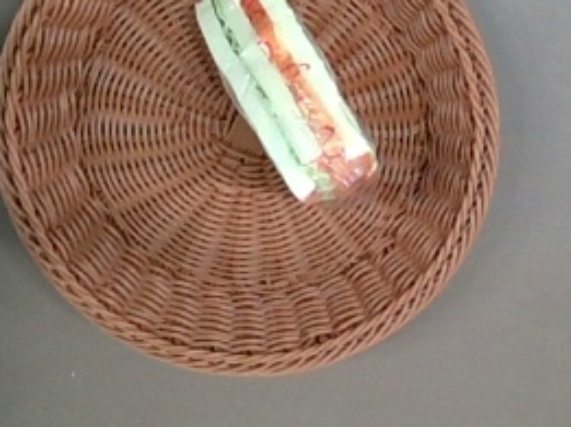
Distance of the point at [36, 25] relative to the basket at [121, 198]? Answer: 12.2 centimeters
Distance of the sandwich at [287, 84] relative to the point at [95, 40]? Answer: 14.6 centimeters
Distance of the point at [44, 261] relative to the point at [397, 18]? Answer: 25.5 centimeters
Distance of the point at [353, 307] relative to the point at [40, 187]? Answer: 20.4 centimeters
